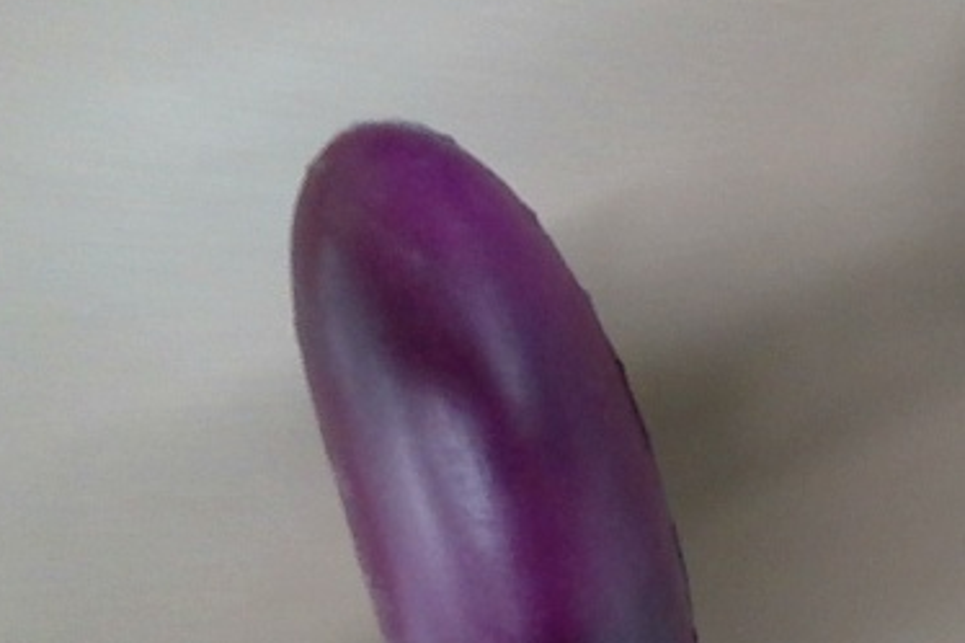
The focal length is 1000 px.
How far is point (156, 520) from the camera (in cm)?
23.5
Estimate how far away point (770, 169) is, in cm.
23.7
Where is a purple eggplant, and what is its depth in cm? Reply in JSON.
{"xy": [488, 453], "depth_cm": 10.2}
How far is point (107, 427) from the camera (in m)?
0.229
